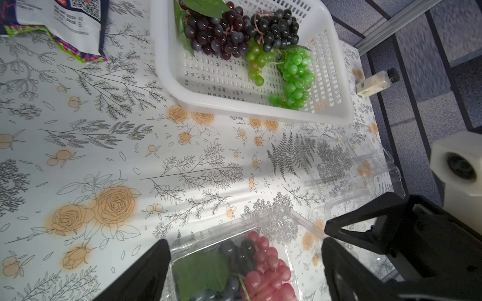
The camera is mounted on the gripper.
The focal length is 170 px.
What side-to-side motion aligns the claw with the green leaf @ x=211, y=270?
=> Left by 3.7 centimeters.
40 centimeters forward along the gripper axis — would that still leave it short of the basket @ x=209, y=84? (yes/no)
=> No.
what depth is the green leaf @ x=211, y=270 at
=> 19.9 centimeters.
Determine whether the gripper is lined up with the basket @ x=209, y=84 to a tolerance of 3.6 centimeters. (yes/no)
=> No.
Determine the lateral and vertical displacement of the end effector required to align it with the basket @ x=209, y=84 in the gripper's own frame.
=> Left by 5.9 centimeters / up by 4.9 centimeters.
